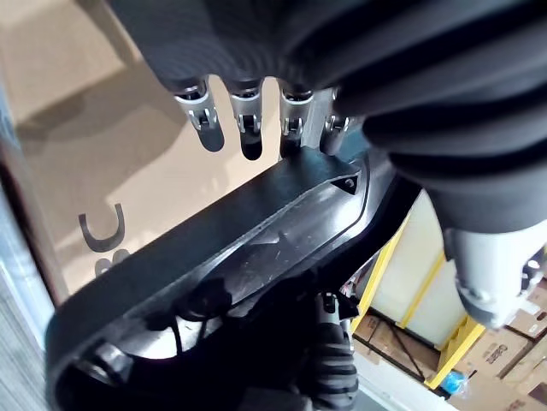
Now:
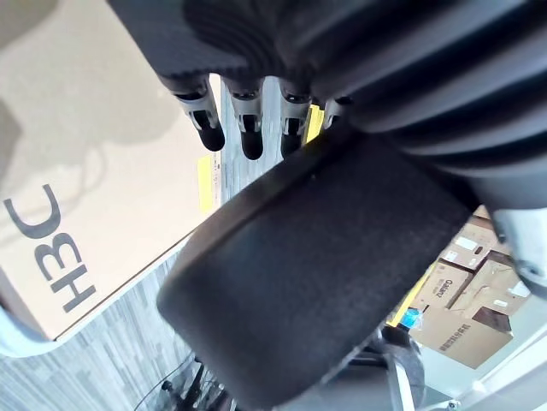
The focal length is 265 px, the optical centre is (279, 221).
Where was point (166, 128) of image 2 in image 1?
[229, 158]
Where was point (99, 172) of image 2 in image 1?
[164, 195]
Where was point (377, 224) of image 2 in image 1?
moved
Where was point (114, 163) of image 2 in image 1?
[179, 189]
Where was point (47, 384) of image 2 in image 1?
hidden
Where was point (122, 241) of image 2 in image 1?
hidden
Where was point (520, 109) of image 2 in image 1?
on the gripper
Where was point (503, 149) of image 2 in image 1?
on the gripper
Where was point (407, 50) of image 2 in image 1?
on the gripper
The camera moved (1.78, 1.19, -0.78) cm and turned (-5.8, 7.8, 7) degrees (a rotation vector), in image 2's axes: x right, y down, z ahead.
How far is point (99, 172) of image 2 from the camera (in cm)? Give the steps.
In image 1: (164, 195)
Lens distortion: small
Without the rotation = (164, 195) rotated by (5.8, -7.8, -7) degrees = (112, 183)
Parallax in x = 112 - 99 = 13 px
Pixels from centre = 112 - 279 = -167 px
Depth = (focal length × move right - pixels from centre × move ahead) / parallax = (265 × 1.78 - (-167) × (-0.78)) / 13 = (471.7 - 130.26) / 13 = 341.44 / 13 = 26.3 cm
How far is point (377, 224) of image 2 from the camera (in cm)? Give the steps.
In image 1: it moved, so can't triangulate
Depth ≈ 6.9 cm
